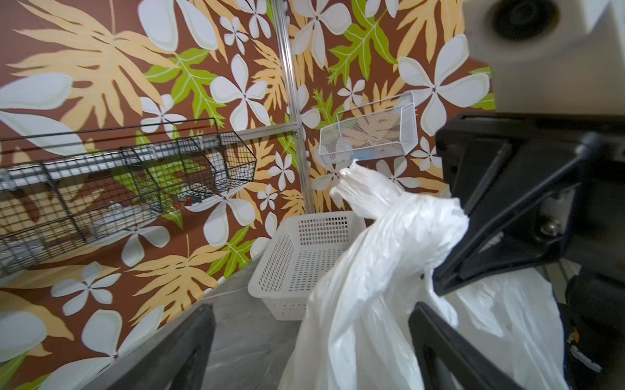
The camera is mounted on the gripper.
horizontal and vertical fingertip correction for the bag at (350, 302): right: 0.7in, then up: 0.2in
